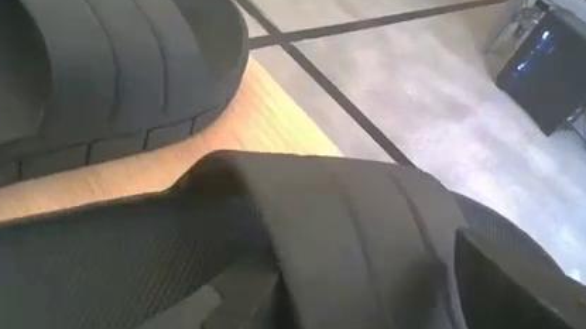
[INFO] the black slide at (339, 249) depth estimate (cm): 9.4
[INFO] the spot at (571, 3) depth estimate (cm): 221.3
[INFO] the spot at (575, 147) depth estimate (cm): 231.6
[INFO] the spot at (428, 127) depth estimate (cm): 199.6
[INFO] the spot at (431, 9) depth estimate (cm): 282.2
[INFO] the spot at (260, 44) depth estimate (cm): 199.6
